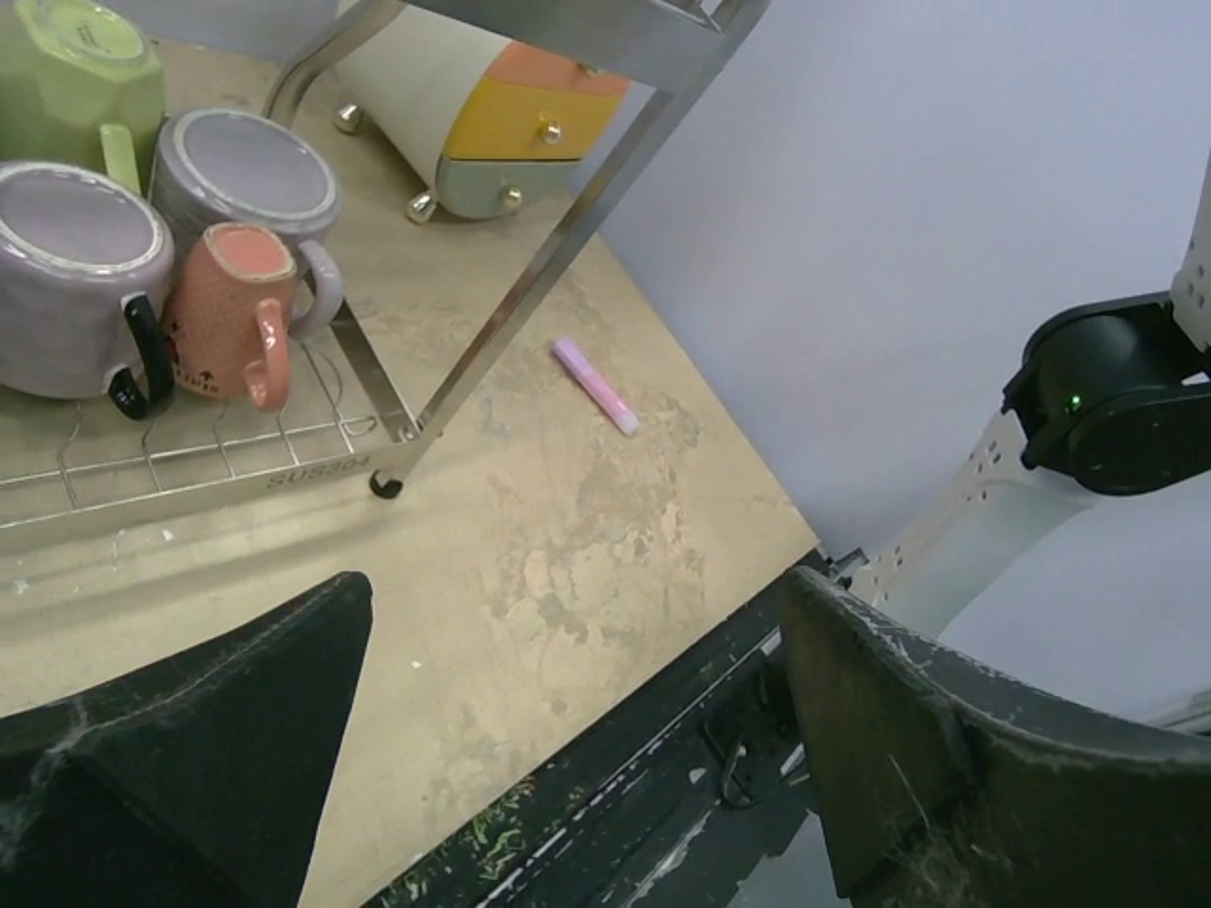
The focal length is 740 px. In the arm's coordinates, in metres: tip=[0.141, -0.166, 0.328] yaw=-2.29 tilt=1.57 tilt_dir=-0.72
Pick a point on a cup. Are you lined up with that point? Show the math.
Cup: at (229, 165)
Where the gripper would land, going straight down: (199, 893)
Offset right in the image ≈ -0.134 m (as if seen from straight overhead; perspective puts the point's pixel right of the landing spot)
Offset up in the image ≈ 0.336 m
Image right, in the arm's axes = (cos(yaw), sin(yaw)) = (cos(-2.29), sin(-2.29)) = (-0.659, -0.752)
Image up, in the arm's axes = (-sin(yaw), cos(yaw)) = (0.752, -0.659)
Move = offset right × image right + offset up × image up = -0.134 × (-0.659, -0.752) + 0.336 × (0.752, -0.659) = (0.341, -0.121) m
New position = tip + move = (0.141, -0.166) + (0.341, -0.121) = (0.482, -0.287) m
Length of the move = √(0.341² + (-0.121)²) = 0.362 m
Lined up (within 0.02 m)? 0.362 ≥ 0.02, so no
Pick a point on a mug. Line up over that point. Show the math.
Mug: at (229, 311)
Where the gripper would land, going straight down: (199, 893)
Offset right in the image ≈ -0.098 m (as if seen from straight overhead; perspective puts the point's pixel right of the landing spot)
Offset up in the image ≈ 0.245 m
Image right, in the arm's axes = (cos(yaw), sin(yaw)) = (cos(-2.29), sin(-2.29)) = (-0.659, -0.752)
Image up, in the arm's axes = (-sin(yaw), cos(yaw)) = (0.752, -0.659)
Move = offset right × image right + offset up × image up = -0.098 × (-0.659, -0.752) + 0.245 × (0.752, -0.659) = (0.249, -0.088) m
New position = tip + move = (0.141, -0.166) + (0.249, -0.088) = (0.390, -0.254) m
Length of the move = √(0.249² + (-0.088)²) = 0.264 m
Lined up already (within 0.02 m)? 0.264 ≥ 0.02, so no
